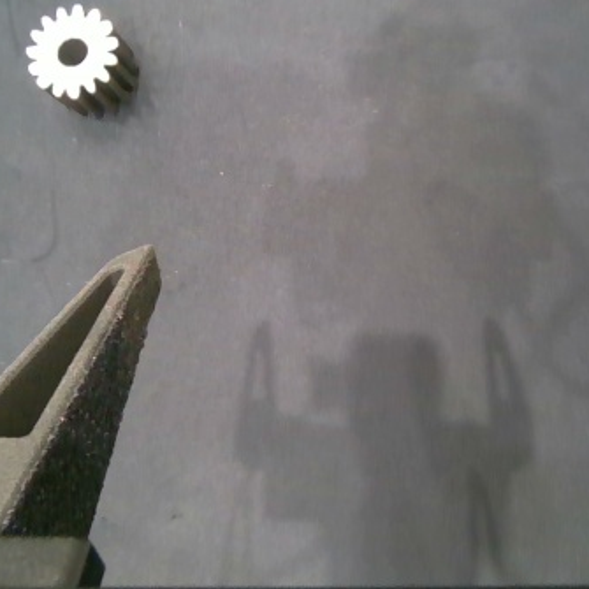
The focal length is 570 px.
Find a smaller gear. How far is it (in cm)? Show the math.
Pixel: (81, 67)
Edge pixels: (51, 93), (113, 31)
Span in pixels = sqrt((113 - 51)**2 + (93 - 31)**2) = 88 px
Actual span ~ 3.9 cm
Depth = focal length * actual span / span in pixels = 570 * 3.9 / 88 = 25.3 cm
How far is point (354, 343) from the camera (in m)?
0.263
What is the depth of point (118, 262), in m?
0.115
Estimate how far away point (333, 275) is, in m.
0.266
